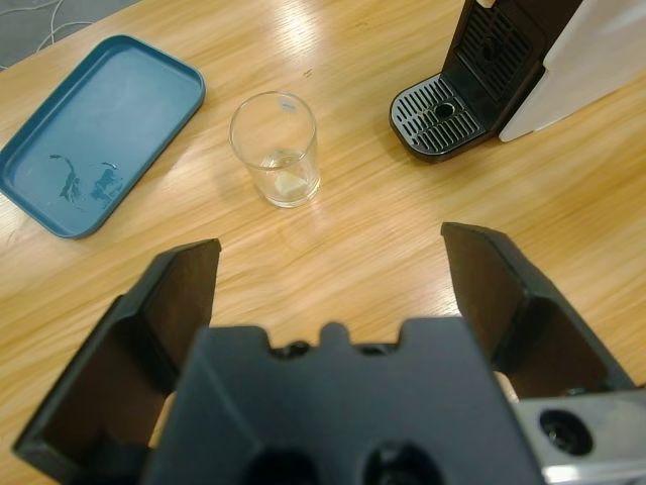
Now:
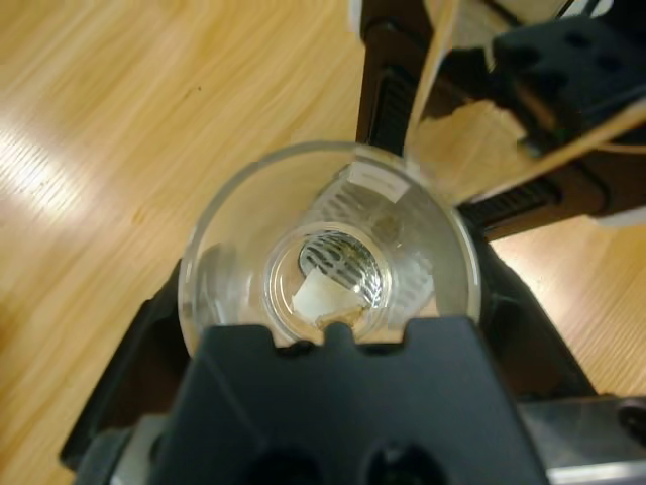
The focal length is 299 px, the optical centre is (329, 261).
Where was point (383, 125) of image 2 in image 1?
[466, 32]
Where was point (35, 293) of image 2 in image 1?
[235, 91]
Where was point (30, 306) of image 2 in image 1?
[229, 96]
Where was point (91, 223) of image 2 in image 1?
[280, 68]
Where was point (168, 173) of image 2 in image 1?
[332, 57]
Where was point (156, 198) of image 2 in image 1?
[321, 67]
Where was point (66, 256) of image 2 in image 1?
[260, 79]
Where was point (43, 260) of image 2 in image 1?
[247, 77]
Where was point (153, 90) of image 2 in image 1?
[341, 17]
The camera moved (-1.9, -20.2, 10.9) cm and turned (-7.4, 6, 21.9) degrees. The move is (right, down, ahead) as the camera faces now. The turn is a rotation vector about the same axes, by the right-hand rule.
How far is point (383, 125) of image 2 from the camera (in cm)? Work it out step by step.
Same point in image 1: (466, 32)
Lens distortion: small
Corrected for the turn = (466, 32) rotated by (7.4, -6, -21.9) degrees = (335, -62)
Shift in y = -62 − 125 = -187 px
Pixels from centre = -62 − 261 = -323 px
Depth = (focal length × move down − pixels from centre × move ahead) / shift = (299 × (-20.2) − (-323) × 10.9) / (-187) = (-6039.8 − (-3520.7)) / (-187) = -2519.1 / (-187) = 13.5 cm
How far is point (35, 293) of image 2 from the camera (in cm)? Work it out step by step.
Same point in image 1: (235, 91)
Lens distortion: small
Corrected for the turn = (235, 91) rotated by (7.4, -6, -21.9) degrees = (117, 88)
Shift in y = 88 − 293 = -205 px
Pixels from centre = 88 − 261 = -173 px
Depth = (focal length × move down − pixels from centre × move ahead) / shift = (299 × (-20.2) − (-173) × 10.9) / (-205) = (-6039.8 − (-1885.7)) / (-205) = -4154.1 / (-205) = 20.3 cm
